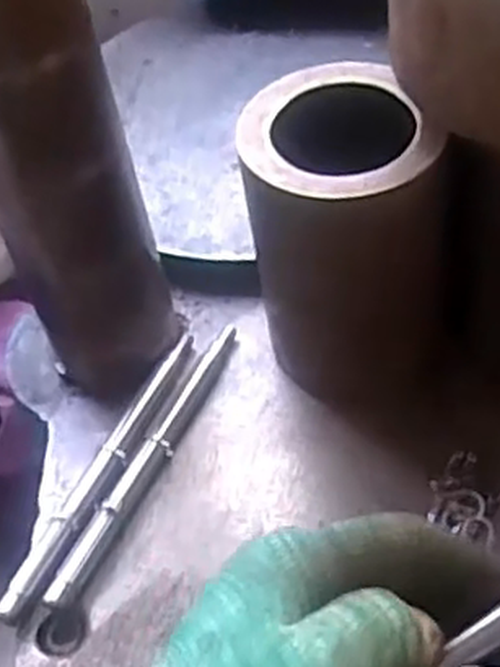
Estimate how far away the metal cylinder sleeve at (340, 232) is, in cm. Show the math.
Endpoints: (326, 64), (386, 403)
Physical span ≈ 15.5 cm
Span in the image = √((386 - 326)² + (403 - 64)²) = 344 px
Focal length ≈ 980 px
Depth = focal length · physical span / span in the image = 980 · 15.5 / 344 = 44.2 cm
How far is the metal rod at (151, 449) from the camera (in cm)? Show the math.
Endpoints: (235, 328), (54, 605)
Physical span ≈ 15.5 cm
Span in the image = √((235 - 54)² + (605 - 328)²) = 331 px
Depth = focal length · physical span / span in the image = 980 · 15.5 / 331 = 45.9 cm
